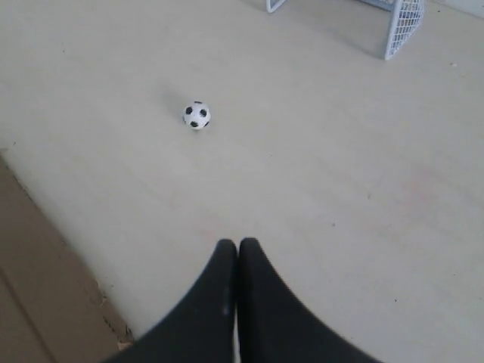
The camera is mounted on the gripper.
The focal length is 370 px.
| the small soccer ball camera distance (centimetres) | 46.6 |
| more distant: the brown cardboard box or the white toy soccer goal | white toy soccer goal |
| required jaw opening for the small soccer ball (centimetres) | 3.3 |
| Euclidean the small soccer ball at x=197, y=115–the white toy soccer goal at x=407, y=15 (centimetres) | 28.6 |
